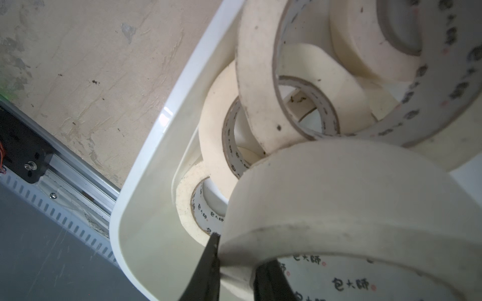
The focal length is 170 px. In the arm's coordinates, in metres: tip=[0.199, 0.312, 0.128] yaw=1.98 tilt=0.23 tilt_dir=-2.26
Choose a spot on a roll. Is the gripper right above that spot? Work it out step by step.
Roll: pixel (365, 52)
Spot straight below the gripper: (249, 166)
Error right in the image ≈ 0.080 m
Error up in the image ≈ 0.104 m
Image right, in the arm's axes = (cos(yaw), sin(yaw)) = (cos(1.98), sin(1.98)) = (-0.398, 0.917)
Image up, in the arm's axes = (-sin(yaw), cos(yaw)) = (-0.917, -0.398)
Move = error right × image right + error up × image up = 0.080 × (-0.398, 0.917) + 0.104 × (-0.917, -0.398) = (-0.127, 0.032) m
Target = tip + move = (0.199, 0.312) + (-0.127, 0.032) = (0.072, 0.344) m
Distance to move = √((-0.127)² + 0.032²) = 0.131 m
Lined up (within 0.02 m)? 0.131 ≥ 0.02, so no
